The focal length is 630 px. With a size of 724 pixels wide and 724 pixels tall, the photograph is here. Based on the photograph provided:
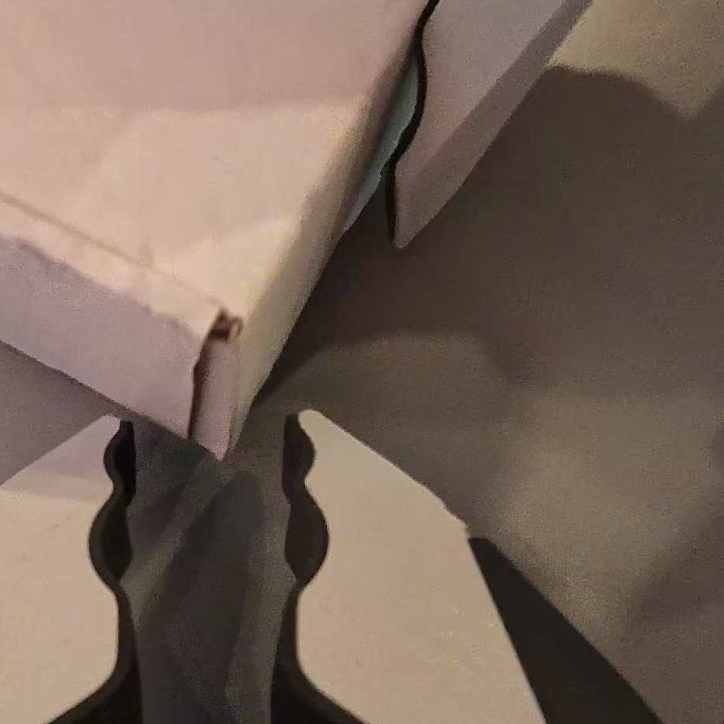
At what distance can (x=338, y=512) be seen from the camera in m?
0.096

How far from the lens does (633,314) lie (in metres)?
0.202

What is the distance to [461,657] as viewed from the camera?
74 mm

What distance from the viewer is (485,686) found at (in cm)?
7.1

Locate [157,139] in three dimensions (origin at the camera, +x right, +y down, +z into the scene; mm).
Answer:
(-29, -31, 91)

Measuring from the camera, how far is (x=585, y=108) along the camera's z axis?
0.212 m

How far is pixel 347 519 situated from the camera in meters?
0.095

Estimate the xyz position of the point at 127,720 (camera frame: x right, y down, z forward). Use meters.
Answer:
(-0.027, 0.042, 0.065)

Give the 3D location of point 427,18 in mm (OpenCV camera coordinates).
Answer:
(8, -54, 119)

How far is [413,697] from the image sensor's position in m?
0.068

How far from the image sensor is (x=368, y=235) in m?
0.181

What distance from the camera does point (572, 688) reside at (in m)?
0.073
